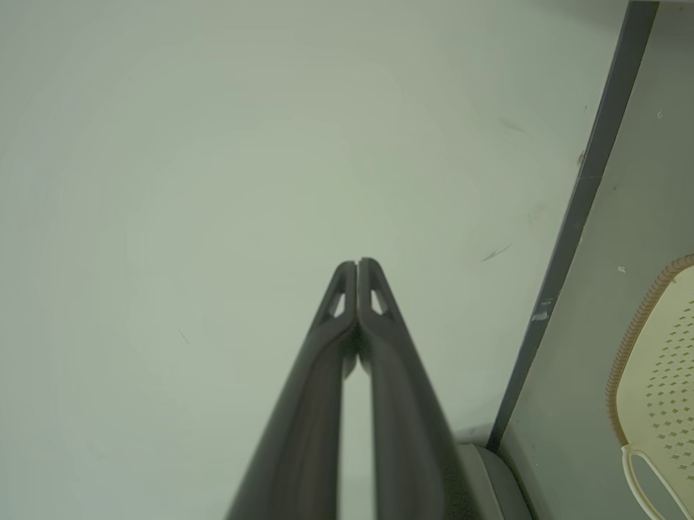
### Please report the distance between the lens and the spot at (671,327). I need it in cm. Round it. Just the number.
41

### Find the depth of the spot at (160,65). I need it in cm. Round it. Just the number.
41

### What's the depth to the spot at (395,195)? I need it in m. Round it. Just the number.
0.57

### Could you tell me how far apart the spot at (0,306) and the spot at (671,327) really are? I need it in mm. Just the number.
937

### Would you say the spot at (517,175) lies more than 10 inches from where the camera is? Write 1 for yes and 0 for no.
1

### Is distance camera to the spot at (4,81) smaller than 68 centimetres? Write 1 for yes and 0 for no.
1

